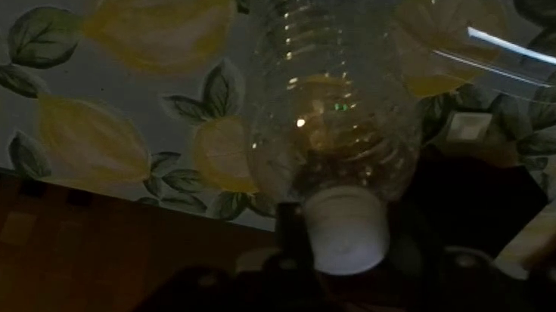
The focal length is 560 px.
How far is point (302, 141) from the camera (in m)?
0.18
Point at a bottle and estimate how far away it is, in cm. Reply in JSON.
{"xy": [330, 112], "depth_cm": 17.9}
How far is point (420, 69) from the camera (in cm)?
34.0
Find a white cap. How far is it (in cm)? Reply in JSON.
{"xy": [344, 210], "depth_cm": 15.9}
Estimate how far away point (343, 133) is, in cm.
17.6
